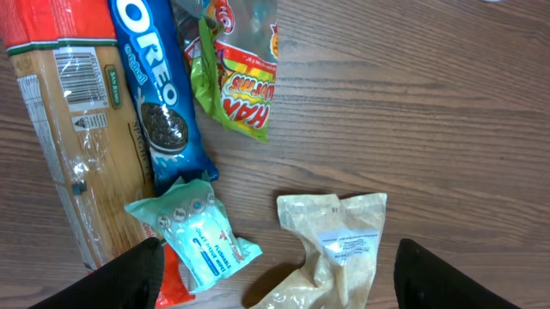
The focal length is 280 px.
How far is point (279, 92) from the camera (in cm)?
28.5
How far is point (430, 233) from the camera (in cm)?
37.2
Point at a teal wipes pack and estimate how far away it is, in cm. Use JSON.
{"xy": [186, 214], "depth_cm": 23.8}
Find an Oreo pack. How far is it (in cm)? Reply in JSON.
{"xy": [157, 75], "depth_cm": 22.2}
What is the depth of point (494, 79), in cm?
34.3
